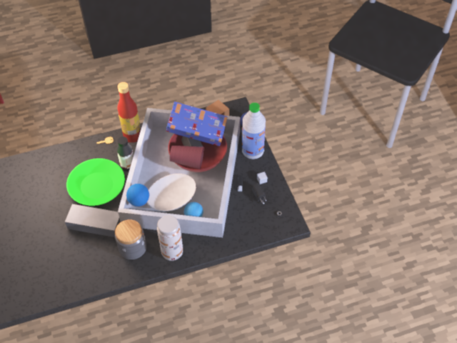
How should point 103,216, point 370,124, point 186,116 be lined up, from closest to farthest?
point 103,216
point 186,116
point 370,124

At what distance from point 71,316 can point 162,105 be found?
1.209 metres

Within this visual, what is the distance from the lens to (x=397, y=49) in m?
2.939

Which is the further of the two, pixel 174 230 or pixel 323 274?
pixel 323 274

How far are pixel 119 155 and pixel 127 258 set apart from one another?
327 mm

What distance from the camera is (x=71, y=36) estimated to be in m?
3.683

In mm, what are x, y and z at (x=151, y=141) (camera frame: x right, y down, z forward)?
(-247, -95, 2088)

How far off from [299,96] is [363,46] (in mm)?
534

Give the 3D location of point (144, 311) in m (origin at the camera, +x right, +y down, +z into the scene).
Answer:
(-0.348, 0.578, 2.684)

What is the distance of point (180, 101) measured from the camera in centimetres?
338.3

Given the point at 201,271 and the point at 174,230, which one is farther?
the point at 201,271

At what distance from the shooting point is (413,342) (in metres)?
2.596

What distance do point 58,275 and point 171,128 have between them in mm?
545

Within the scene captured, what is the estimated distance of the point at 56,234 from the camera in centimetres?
188.8

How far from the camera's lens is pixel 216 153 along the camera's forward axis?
2042mm

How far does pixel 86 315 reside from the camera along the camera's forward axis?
267.4cm

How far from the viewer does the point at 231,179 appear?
78.05 inches

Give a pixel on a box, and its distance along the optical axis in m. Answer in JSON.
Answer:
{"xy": [196, 123], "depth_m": 1.994}
